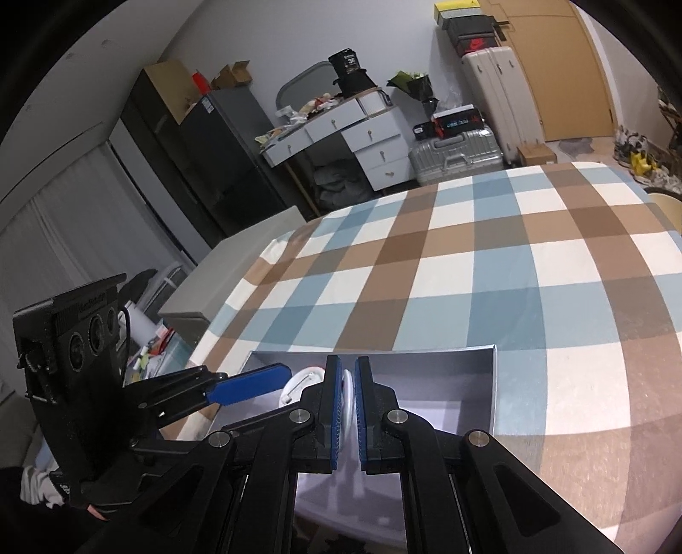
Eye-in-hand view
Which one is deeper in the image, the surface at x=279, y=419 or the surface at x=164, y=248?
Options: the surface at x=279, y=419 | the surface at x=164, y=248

the surface at x=164, y=248

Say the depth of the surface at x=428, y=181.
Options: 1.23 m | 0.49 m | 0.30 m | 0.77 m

1.23 m

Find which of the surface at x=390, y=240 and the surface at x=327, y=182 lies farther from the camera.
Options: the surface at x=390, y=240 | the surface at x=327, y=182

the surface at x=327, y=182

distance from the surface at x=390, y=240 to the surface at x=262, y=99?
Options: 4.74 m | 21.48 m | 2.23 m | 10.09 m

2.23 m

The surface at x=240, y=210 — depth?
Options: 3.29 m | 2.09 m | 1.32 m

2.09 m

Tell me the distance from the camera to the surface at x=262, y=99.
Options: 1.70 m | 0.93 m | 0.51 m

1.70 m

